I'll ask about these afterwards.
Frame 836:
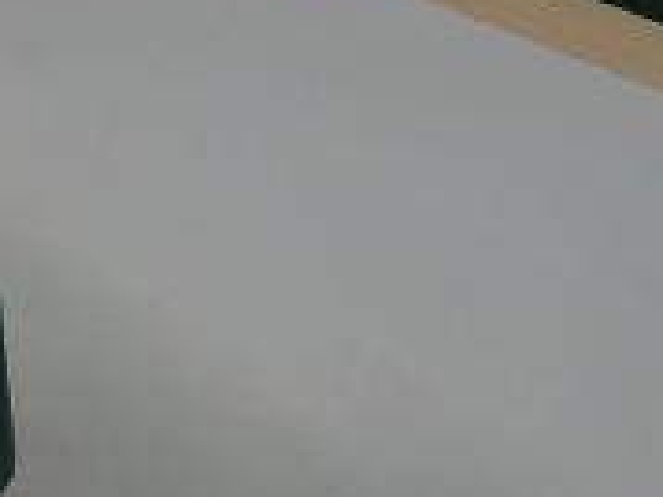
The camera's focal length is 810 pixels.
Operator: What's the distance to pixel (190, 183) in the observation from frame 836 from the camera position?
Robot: 28.2 centimeters
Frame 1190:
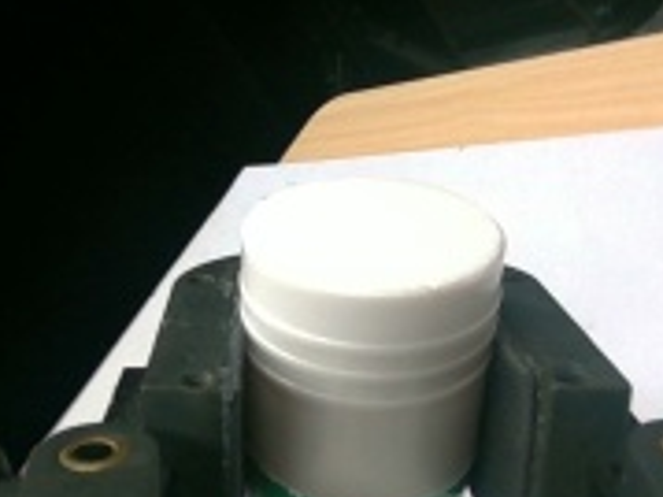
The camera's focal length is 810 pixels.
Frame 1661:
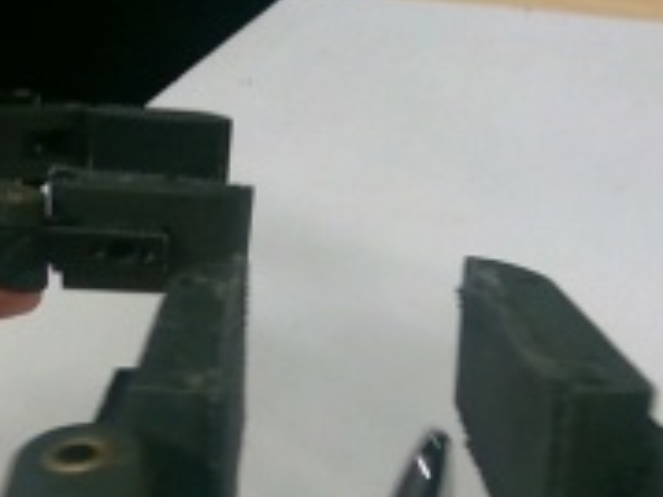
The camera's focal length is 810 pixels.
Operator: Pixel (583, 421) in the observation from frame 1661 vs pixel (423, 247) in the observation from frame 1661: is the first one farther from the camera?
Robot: no
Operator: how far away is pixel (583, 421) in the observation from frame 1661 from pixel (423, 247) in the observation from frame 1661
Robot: 26.3 centimeters
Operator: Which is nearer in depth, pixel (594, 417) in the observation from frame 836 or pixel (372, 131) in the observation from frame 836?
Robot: pixel (594, 417) in the observation from frame 836
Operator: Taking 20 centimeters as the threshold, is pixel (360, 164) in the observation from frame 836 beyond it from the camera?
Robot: yes
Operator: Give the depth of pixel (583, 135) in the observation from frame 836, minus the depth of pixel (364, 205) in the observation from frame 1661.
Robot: -4.8 centimeters
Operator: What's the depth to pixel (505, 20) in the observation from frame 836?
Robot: 41.5 centimeters
